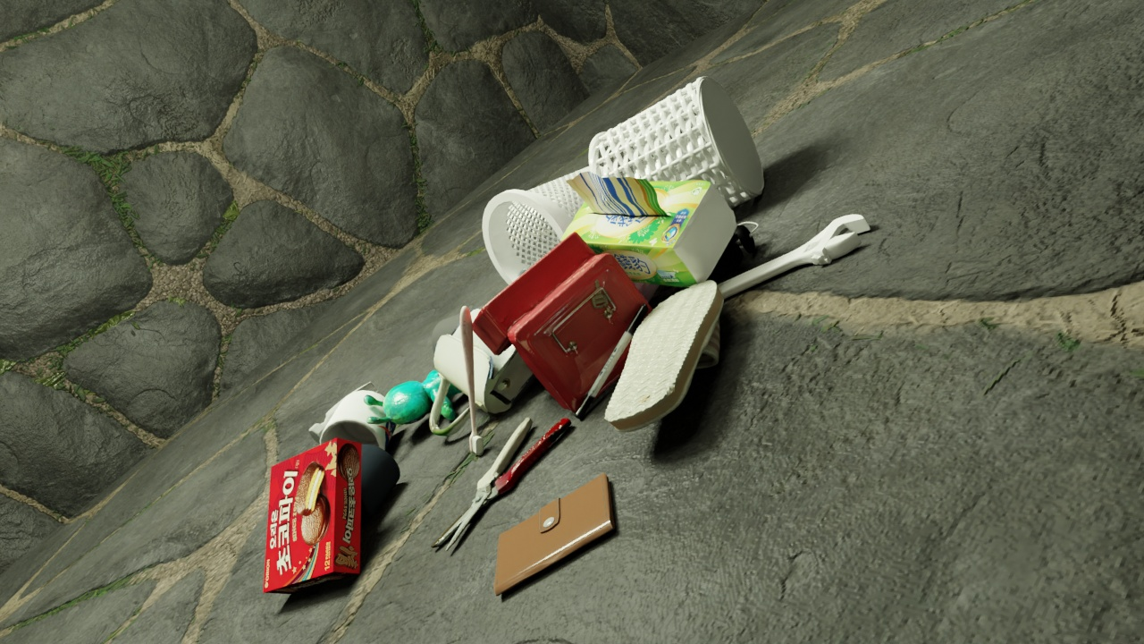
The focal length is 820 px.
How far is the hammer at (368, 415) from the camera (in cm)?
137.3
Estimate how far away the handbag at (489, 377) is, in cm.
109.6
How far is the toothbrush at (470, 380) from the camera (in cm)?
98.1
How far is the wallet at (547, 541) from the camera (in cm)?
72.6
